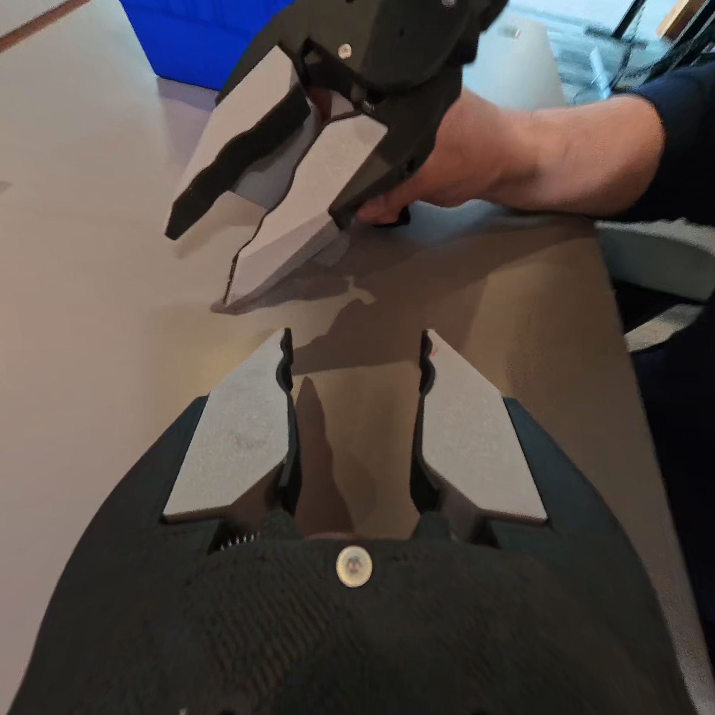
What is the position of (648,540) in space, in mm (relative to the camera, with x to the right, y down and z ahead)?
(153, 97, 158)

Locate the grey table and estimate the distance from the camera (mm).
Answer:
(77, 270), 193 mm

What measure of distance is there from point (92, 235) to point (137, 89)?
0.630 feet

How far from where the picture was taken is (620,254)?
1.133 ft

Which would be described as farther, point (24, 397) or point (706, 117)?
point (706, 117)

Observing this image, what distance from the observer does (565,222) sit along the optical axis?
270 millimetres

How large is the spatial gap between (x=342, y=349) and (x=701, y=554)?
283 mm

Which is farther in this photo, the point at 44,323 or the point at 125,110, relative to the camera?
the point at 125,110

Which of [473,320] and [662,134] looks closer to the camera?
[473,320]

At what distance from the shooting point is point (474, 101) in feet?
0.577

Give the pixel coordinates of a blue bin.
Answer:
(186, 46)

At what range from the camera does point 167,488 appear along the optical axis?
6.6 centimetres

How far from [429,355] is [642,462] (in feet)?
0.550

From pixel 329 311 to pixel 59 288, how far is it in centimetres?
16.7

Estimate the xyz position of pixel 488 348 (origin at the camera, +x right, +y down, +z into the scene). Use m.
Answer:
(0.088, -0.006, 0.201)

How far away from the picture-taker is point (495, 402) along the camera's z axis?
0.089 m

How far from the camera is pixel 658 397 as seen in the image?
0.857 ft

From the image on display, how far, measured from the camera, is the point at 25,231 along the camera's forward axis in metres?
0.202

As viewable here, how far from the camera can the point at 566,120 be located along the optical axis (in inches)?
8.93
